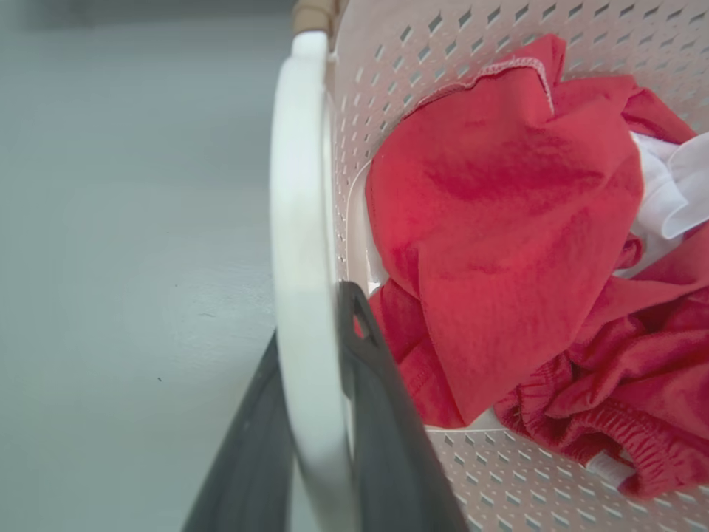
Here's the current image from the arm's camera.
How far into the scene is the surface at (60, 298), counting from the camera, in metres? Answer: 0.206 m, roughly.
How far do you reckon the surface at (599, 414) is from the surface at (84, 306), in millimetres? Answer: Approximately 283 mm.
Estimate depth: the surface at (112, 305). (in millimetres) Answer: Maybe 211 mm.
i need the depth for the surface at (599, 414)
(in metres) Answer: Roughly 0.160 m.
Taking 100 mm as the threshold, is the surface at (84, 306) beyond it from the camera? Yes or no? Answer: yes
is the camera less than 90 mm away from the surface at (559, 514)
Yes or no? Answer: no
